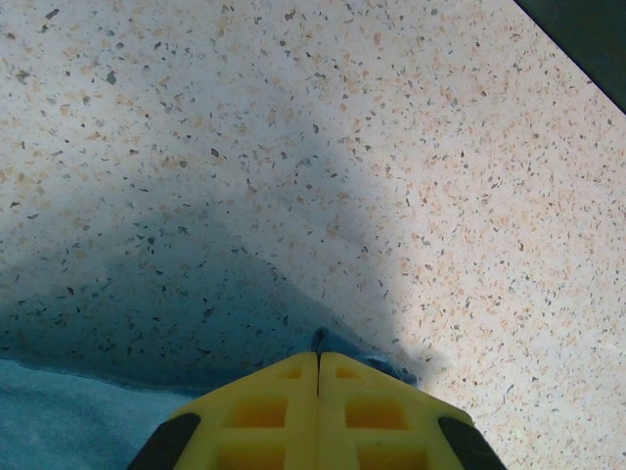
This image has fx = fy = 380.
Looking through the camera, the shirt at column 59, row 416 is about 13.5 centimeters away.
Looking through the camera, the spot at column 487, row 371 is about 21.0 centimeters away.
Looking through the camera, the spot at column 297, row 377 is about 7.9 centimeters away.
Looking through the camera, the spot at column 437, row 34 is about 18.1 centimeters away.
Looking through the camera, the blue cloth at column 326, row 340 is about 17.4 centimeters away.
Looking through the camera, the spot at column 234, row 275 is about 16.0 centimeters away.
